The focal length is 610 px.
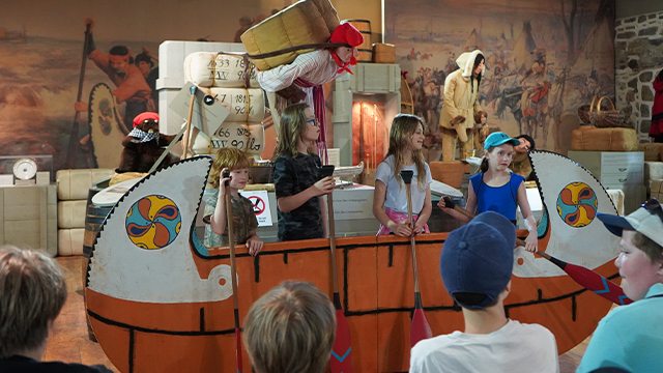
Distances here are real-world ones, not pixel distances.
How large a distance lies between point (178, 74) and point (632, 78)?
8331 millimetres

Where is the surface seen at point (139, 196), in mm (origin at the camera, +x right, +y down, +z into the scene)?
(-858, 44, 2711)

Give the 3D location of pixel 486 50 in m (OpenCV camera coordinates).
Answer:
(2.52, -2.22, 9.88)

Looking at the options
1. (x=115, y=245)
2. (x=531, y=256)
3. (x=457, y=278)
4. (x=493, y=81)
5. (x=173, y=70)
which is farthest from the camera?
(x=493, y=81)

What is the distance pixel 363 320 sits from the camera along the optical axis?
2.98 m

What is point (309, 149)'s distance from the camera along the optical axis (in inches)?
122

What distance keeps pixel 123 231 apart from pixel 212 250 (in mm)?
398

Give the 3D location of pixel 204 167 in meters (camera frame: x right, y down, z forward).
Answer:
(-0.58, -0.09, 2.79)

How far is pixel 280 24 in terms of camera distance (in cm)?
355

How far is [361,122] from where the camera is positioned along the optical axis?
8711 millimetres

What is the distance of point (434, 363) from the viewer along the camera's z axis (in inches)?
53.2

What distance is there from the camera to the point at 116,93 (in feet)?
26.1

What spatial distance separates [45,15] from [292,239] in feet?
20.3

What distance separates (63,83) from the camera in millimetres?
7738

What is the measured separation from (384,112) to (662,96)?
4283mm

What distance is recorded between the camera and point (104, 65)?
25.8 ft

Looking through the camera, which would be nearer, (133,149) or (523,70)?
(133,149)

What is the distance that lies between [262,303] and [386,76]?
7411mm

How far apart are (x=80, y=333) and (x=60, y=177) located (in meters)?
3.56

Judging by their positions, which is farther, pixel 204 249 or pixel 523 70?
pixel 523 70

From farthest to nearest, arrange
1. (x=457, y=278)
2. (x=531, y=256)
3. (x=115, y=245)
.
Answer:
(x=531, y=256), (x=115, y=245), (x=457, y=278)

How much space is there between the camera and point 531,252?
3127 mm

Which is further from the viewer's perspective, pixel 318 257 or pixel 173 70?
pixel 173 70
